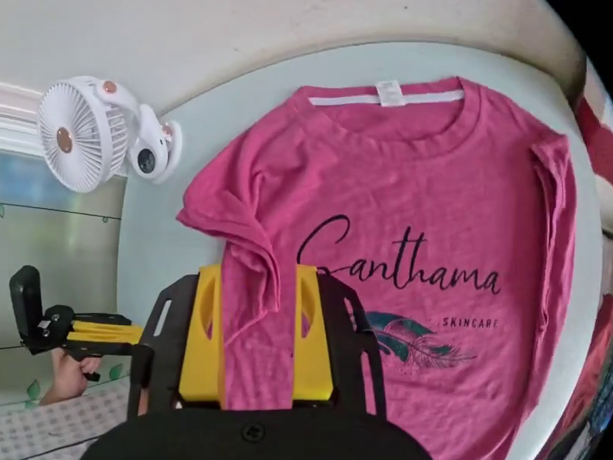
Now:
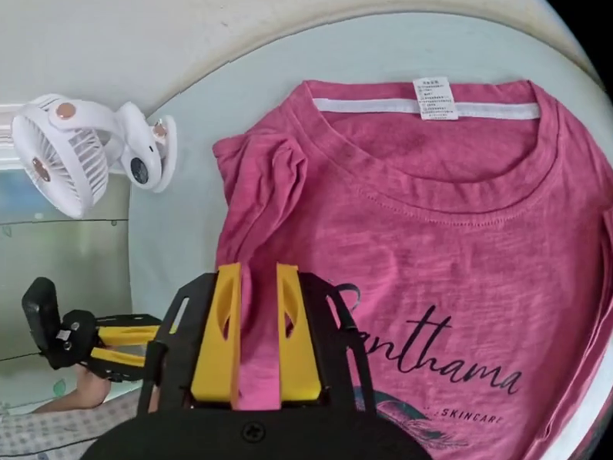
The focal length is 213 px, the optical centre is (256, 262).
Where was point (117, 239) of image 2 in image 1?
[107, 236]
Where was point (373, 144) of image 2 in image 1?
[350, 123]
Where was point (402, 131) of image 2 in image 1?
[369, 114]
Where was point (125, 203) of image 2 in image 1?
[118, 202]
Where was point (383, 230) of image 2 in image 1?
[362, 177]
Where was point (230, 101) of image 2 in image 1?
[234, 103]
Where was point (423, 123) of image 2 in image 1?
[383, 108]
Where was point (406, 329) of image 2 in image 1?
[393, 249]
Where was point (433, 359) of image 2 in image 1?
[421, 271]
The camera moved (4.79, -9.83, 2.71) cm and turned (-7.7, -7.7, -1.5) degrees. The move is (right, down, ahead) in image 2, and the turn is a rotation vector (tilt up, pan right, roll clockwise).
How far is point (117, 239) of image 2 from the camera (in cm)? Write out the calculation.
Same point in image 1: (107, 236)
Lens distortion: too large to triangulate
Depth by eye ≈ 54.7 cm
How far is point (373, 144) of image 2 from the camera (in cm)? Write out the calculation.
Same point in image 1: (350, 123)
Lens distortion: too large to triangulate
Depth by eye ≈ 16.0 cm
